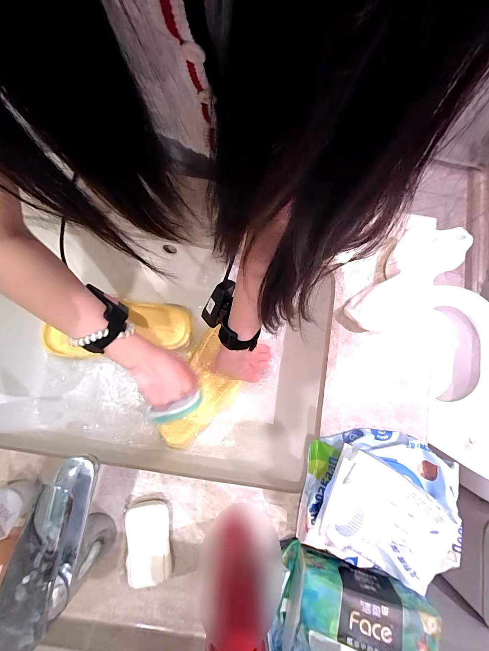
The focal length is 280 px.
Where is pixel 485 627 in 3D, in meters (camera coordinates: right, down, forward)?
(0.371, 0.465, 0.438)

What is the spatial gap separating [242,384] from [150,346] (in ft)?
0.60

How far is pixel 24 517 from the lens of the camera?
322 millimetres

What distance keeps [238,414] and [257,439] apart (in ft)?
0.18

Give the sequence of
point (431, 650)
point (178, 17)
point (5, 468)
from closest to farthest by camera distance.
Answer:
point (178, 17) < point (431, 650) < point (5, 468)

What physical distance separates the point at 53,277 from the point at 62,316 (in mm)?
47

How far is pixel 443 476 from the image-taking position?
32.3 cm

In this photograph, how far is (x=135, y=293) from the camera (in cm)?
51.7

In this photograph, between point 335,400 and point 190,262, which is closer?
point 335,400

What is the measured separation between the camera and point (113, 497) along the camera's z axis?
0.35 m

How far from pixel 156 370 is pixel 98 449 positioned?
0.626 feet

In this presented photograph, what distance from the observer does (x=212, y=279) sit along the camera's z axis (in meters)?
0.50

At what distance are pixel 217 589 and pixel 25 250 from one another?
418mm

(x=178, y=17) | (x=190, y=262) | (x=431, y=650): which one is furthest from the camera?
(x=190, y=262)

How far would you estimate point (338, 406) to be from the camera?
1.233ft

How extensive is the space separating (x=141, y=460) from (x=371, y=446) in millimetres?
357

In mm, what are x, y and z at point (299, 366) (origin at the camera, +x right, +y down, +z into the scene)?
(92, 70, 480)

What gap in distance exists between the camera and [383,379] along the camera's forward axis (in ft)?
1.27

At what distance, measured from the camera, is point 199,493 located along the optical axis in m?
0.35

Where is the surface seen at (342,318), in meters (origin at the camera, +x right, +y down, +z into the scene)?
(0.136, -0.010, 0.395)

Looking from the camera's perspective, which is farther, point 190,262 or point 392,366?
point 190,262

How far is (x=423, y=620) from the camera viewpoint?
27.5cm

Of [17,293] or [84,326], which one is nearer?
[17,293]
